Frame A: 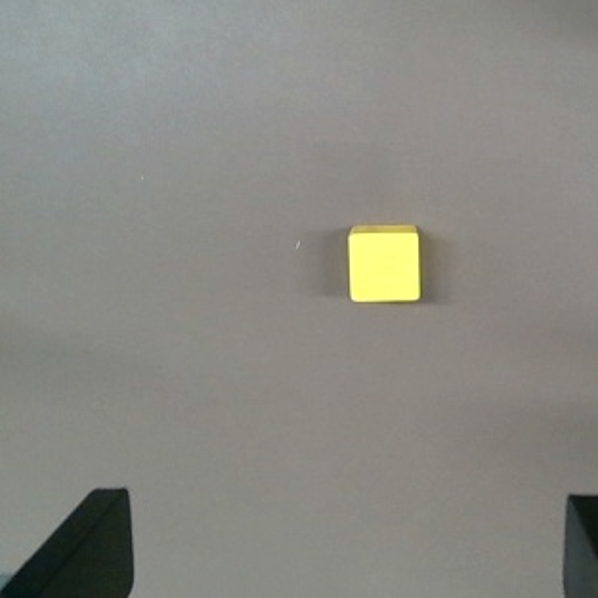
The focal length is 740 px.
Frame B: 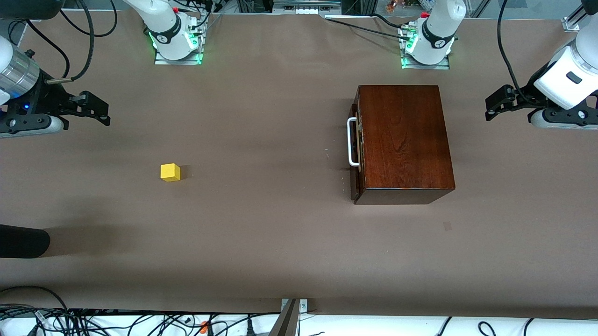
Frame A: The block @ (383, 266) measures 0.053 m across.
